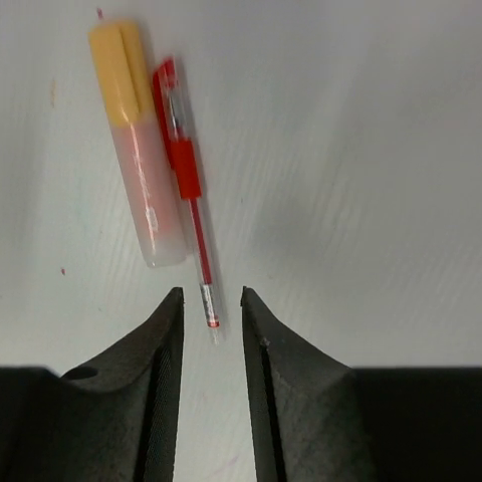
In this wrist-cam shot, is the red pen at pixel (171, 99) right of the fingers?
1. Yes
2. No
2. No
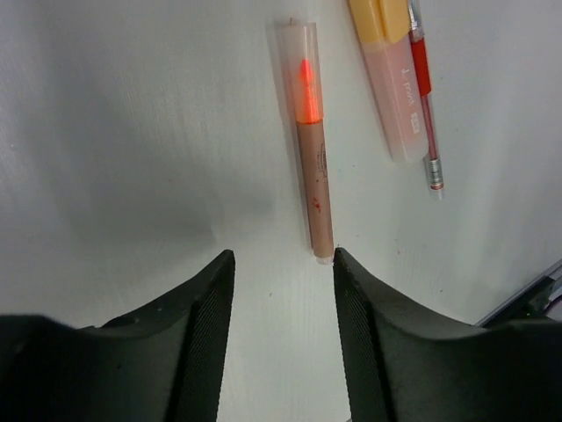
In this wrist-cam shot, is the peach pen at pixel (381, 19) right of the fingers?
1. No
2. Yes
2. Yes
